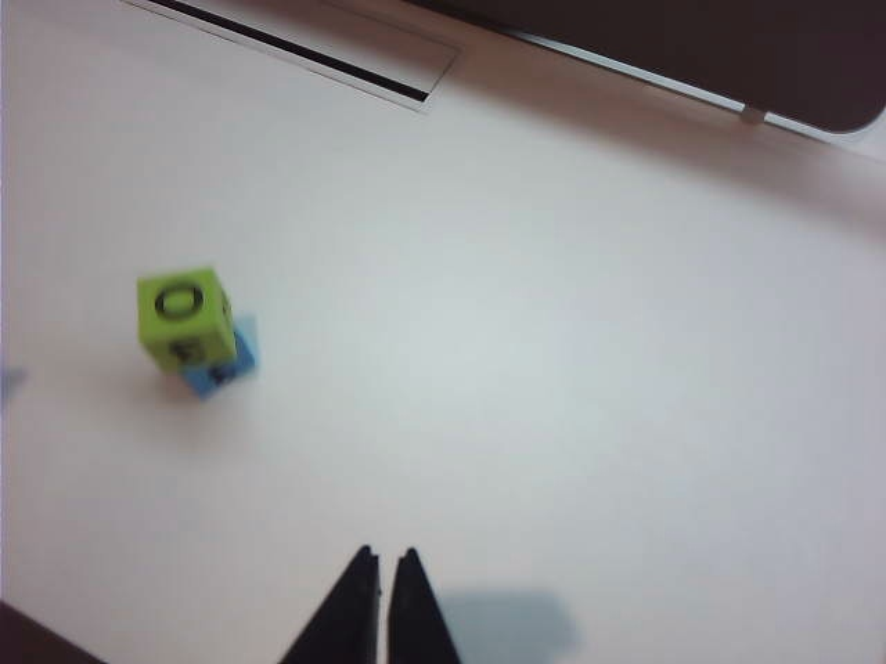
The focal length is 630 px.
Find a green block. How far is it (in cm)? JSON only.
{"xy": [186, 324], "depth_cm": 40.9}
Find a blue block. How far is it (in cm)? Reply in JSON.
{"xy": [204, 379], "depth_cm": 46.8}
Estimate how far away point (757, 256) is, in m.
0.575
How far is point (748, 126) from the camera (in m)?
0.651
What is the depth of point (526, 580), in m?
0.437
